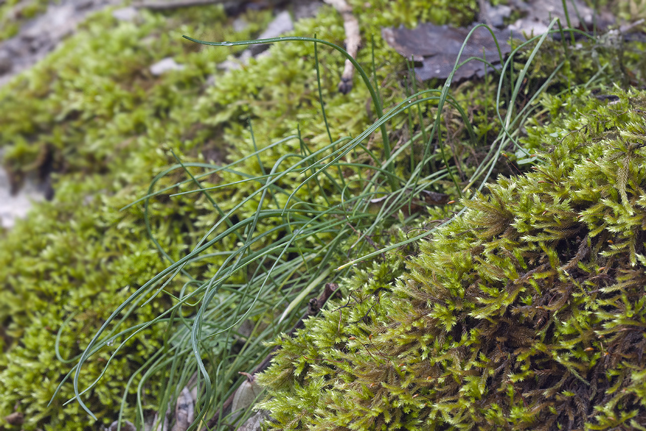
Q1. Compare the grey rock at pixel (273, 31) with the piece of bark at pixel (447, 48): which one is closer to the camera?
A1. The piece of bark.

